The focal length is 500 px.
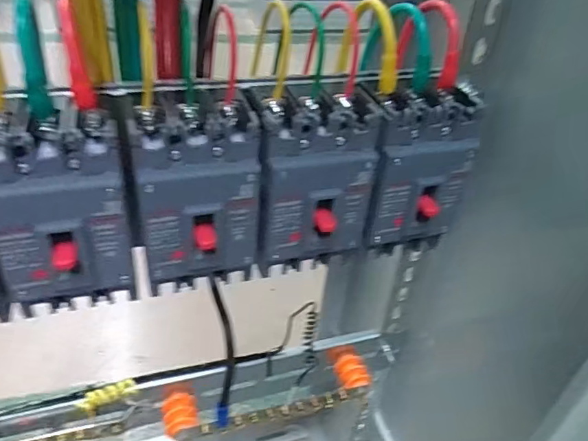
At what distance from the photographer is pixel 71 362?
3.488ft

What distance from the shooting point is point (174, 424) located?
51.3 cm

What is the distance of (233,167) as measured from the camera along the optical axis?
30.5cm

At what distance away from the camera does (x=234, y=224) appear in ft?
1.080

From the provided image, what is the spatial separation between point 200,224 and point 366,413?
1.649ft

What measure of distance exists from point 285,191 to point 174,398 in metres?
0.317

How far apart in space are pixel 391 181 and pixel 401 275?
22.4cm

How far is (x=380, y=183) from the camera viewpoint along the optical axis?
349mm

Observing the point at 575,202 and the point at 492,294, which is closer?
the point at 575,202

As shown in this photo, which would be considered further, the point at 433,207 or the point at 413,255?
the point at 413,255

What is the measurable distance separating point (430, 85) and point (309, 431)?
2.499ft

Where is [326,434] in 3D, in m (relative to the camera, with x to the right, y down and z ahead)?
(0.061, 0.402, 0.942)

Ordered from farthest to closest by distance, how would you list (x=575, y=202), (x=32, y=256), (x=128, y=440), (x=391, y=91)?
(x=128, y=440), (x=575, y=202), (x=391, y=91), (x=32, y=256)

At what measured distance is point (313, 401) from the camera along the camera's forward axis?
54.9cm

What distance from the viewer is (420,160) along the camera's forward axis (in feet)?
1.140

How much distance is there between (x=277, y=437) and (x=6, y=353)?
57.8 cm

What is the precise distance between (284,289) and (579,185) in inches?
32.21

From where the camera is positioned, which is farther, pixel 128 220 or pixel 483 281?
pixel 483 281

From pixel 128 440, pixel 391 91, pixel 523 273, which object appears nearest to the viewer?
pixel 391 91

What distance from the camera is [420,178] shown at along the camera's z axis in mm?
355

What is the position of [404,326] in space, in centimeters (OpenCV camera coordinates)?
(13.4, 12.8, 60.5)

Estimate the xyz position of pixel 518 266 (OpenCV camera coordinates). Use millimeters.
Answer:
(245, 50, 546)

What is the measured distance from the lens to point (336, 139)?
330 mm
